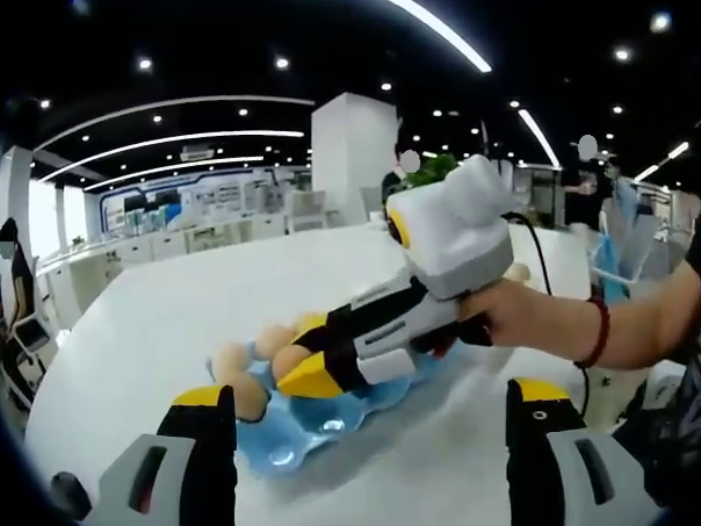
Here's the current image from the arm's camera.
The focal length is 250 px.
Give an estimate of the distance between the point at column 540, row 333 and the tray @ column 333, row 413. (in inches)

About 6.7 inches apart.

Depth of the tray @ column 333, row 413 from the viewer? (in inches)

6.3 inches, roughly.

In three-dimensional space, how far apart are the point at column 287, row 420 and the point at column 541, row 116? (in inches)

My estimate is 205.3 inches.

As seen in the photo, which lies farther from the camera: the point at column 541, row 116 or the point at column 297, row 148?

That would be the point at column 297, row 148.

What is the Euclidean distance between the point at column 520, row 235 and the point at column 499, row 325? (in inches)

It comes to 51.1 inches.

Say which is more distant from the camera: the point at column 540, row 333 or the point at column 520, row 235.

My answer is the point at column 520, row 235.

